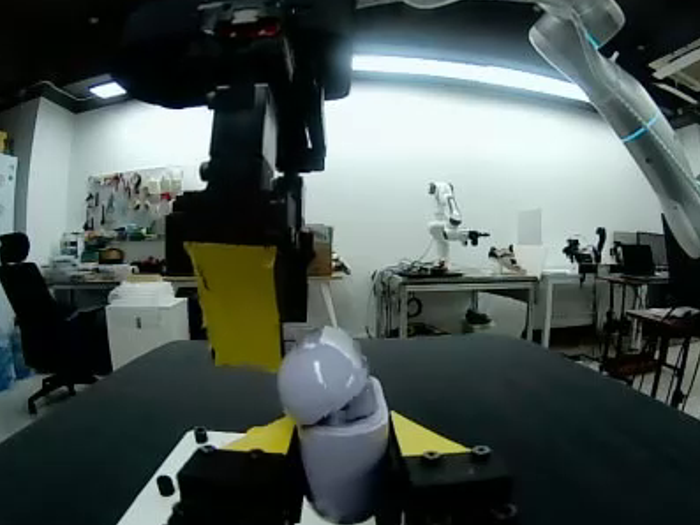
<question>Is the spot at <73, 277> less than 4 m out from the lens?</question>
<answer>yes</answer>
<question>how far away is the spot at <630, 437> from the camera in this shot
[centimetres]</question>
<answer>~24.5 cm</answer>
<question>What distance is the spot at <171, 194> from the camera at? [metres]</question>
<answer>~3.011 m</answer>
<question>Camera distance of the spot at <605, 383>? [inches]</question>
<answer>~15.2 in</answer>
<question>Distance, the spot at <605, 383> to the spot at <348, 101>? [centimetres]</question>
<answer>~320.2 cm</answer>
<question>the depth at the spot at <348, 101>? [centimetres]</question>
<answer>~313.2 cm</answer>
